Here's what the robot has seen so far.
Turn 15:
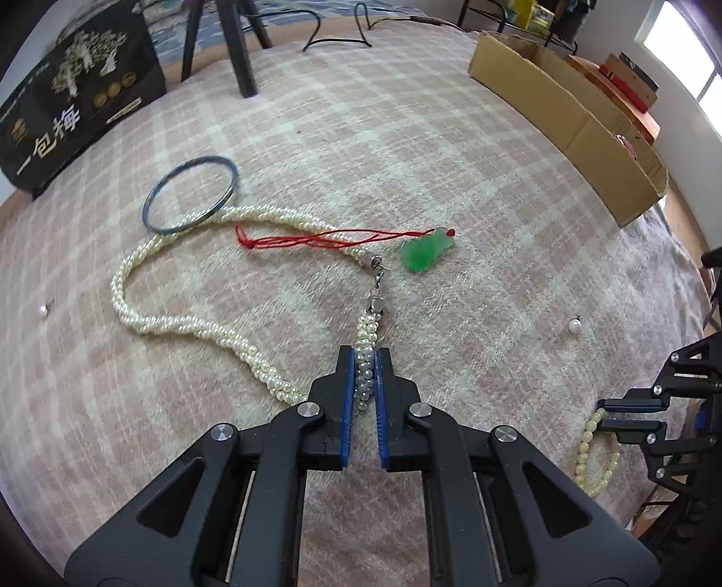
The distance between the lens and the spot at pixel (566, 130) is 18.6 cm.
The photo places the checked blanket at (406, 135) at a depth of 18.0 cm.
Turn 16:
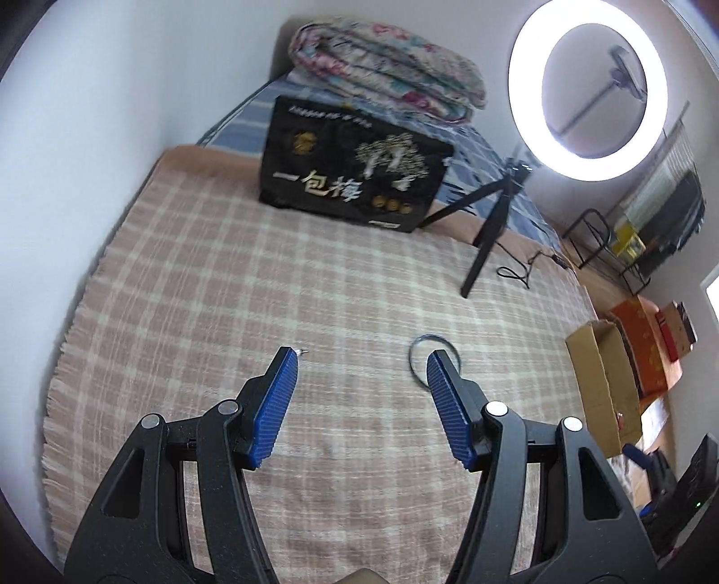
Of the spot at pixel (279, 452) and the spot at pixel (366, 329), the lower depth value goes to the spot at pixel (279, 452).
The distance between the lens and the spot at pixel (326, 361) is 24.8 cm.
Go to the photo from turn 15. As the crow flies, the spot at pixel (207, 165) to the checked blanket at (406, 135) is 14.2 cm.
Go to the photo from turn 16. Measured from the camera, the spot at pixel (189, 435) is 6.2 cm away.
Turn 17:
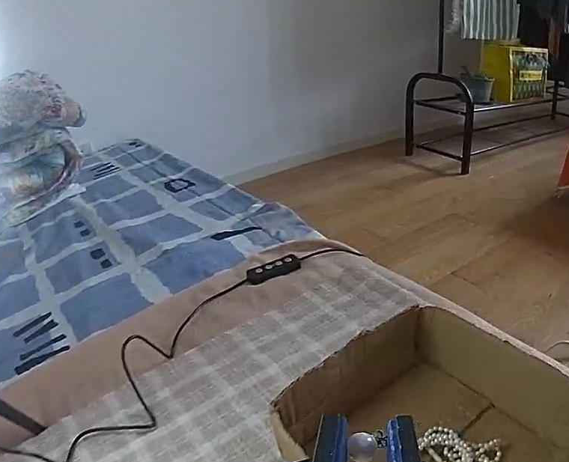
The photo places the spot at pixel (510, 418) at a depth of 31.6 cm.
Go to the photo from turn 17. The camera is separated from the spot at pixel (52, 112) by 87.4 cm.
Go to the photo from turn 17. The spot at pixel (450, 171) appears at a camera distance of 175.8 cm.
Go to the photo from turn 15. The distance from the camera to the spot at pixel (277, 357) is 11.7 cm.
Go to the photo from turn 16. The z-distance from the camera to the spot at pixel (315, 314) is 27.4 cm.
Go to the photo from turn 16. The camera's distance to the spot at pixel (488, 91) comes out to 114.1 cm.
